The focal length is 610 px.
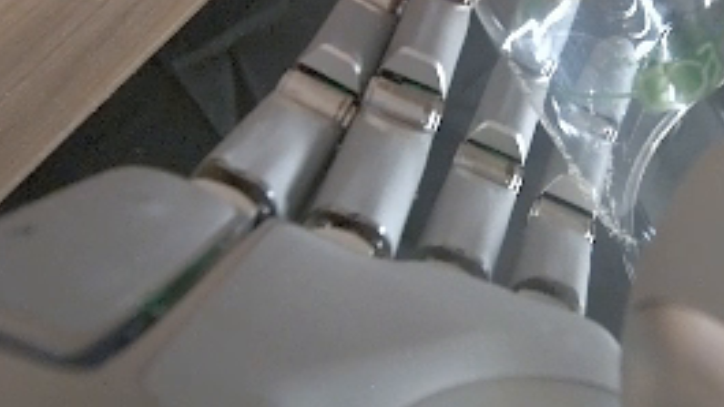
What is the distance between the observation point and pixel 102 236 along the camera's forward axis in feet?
0.25

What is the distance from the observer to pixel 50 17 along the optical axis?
324 mm

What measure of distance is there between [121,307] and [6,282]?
1.0cm

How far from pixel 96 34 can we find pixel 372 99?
0.997ft

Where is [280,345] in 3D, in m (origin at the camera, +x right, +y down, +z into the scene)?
(-0.007, 0.013, 0.067)

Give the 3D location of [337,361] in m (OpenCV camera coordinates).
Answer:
(-0.002, 0.015, 0.066)

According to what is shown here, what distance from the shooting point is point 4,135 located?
0.39 meters

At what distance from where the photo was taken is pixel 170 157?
0.50 m

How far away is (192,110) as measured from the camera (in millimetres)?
498

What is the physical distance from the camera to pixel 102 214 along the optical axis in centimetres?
7.8

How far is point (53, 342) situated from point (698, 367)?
57 mm

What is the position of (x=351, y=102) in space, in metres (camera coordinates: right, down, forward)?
(-0.001, -0.018, 0.119)

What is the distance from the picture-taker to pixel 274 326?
0.227ft

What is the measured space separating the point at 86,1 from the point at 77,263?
301mm

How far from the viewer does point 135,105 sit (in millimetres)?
495

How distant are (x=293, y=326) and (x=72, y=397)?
0.061 ft

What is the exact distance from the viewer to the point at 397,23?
0.416 ft
